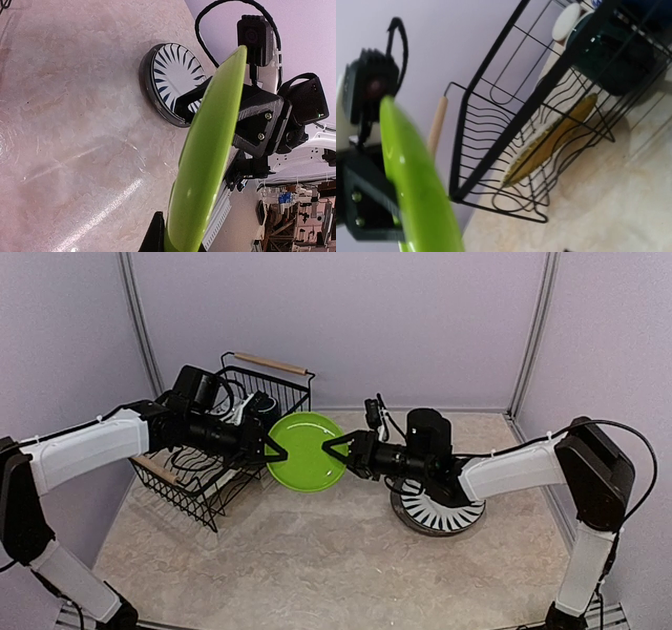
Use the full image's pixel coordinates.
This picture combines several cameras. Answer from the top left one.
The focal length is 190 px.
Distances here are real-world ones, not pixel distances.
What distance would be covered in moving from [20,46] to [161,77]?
0.946 feet

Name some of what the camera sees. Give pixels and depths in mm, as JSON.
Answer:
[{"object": "shiny table", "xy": [78, 131], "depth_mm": 265}]

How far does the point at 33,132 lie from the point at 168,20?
482 millimetres

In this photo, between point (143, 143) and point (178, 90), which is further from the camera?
point (178, 90)

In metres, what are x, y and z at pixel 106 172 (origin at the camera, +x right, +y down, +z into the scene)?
(-0.102, 0.075, 0.287)

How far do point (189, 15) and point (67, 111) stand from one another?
1.901 feet

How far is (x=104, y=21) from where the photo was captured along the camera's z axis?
1.080ft

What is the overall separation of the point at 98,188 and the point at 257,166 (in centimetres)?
51.5

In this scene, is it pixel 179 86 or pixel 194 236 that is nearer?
pixel 194 236

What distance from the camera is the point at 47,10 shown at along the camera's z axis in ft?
0.771

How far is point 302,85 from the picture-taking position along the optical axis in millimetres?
203

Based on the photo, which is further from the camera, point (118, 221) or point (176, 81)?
point (176, 81)

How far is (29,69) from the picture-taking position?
0.214m

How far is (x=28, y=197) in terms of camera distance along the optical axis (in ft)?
0.615

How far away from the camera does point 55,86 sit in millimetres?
244

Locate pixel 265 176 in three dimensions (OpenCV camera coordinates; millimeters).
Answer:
(329, 169, 558)

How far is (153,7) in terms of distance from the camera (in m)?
0.459

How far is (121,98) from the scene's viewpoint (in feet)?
1.100
